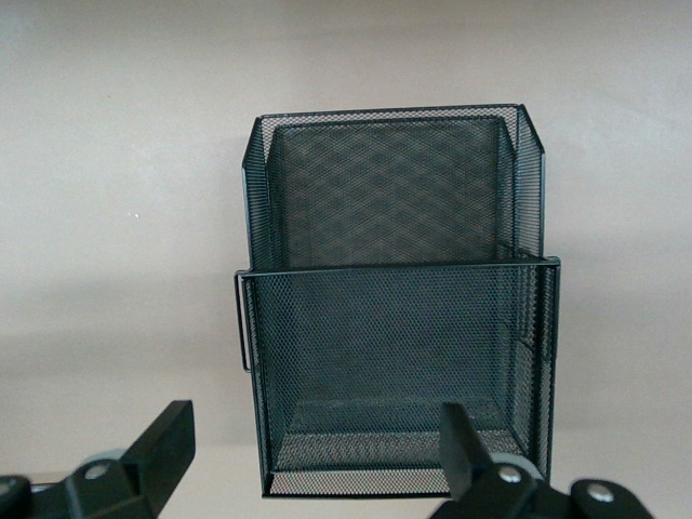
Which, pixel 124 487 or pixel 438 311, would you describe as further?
pixel 438 311

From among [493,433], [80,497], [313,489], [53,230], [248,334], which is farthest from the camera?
[53,230]

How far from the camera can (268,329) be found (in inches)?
15.07

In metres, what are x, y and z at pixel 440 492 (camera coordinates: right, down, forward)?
(0.091, 0.229, 0.411)

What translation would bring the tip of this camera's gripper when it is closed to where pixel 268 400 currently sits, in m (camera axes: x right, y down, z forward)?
(-0.062, 0.068, 0.219)

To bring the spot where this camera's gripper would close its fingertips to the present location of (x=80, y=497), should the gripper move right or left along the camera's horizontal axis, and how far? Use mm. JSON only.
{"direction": "left", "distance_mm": 52}

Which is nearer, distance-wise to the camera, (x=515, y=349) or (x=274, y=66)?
(x=515, y=349)

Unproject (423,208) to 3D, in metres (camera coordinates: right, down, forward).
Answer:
(0.082, -0.059, 0.463)

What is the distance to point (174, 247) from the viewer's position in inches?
19.07

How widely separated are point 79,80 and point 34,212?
161mm

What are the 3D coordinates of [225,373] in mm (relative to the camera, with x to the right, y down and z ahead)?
(-150, 137, 507)

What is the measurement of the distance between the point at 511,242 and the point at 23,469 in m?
0.665

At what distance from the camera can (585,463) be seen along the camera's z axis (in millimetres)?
506

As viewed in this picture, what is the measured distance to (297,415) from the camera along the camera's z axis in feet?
1.534

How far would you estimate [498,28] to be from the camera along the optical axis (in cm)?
43.3

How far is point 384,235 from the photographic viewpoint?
471mm

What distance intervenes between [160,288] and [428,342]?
31.9 cm

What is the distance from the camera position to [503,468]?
10.7 centimetres

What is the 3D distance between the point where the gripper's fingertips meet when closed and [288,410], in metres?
0.302

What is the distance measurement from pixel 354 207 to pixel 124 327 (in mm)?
312

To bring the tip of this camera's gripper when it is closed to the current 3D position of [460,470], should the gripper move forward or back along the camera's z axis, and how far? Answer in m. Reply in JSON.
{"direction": "back", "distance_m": 0.042}

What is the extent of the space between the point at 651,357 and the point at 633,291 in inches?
3.29

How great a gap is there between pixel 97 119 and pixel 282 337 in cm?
32.2

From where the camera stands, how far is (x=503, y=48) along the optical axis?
0.436 metres

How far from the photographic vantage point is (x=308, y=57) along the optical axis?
17.54 inches

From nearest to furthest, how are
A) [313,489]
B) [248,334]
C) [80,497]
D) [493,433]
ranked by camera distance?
[80,497]
[248,334]
[313,489]
[493,433]

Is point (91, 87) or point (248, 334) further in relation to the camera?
point (91, 87)
